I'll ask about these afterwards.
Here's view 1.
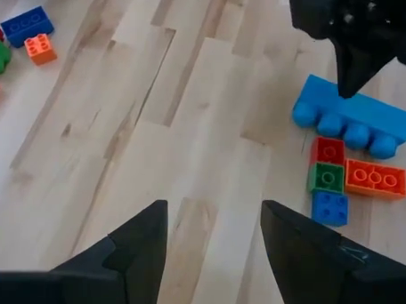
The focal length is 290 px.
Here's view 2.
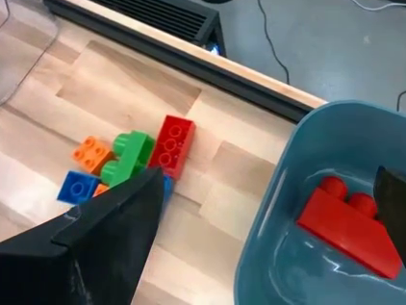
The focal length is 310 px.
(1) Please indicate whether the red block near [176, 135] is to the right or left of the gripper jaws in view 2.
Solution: left
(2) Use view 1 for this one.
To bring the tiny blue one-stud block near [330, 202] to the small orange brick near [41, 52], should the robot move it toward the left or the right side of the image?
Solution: left
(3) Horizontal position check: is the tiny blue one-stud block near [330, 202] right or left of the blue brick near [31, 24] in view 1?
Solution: right
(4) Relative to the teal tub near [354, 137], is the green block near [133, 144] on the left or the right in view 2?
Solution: left
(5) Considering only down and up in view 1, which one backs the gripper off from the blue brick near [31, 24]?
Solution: down
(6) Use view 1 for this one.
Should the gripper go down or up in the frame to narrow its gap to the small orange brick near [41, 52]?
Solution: up
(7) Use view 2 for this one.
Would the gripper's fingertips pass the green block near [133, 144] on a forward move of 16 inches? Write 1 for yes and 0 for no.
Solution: 1
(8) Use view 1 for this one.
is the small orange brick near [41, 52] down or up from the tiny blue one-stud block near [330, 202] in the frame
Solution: up
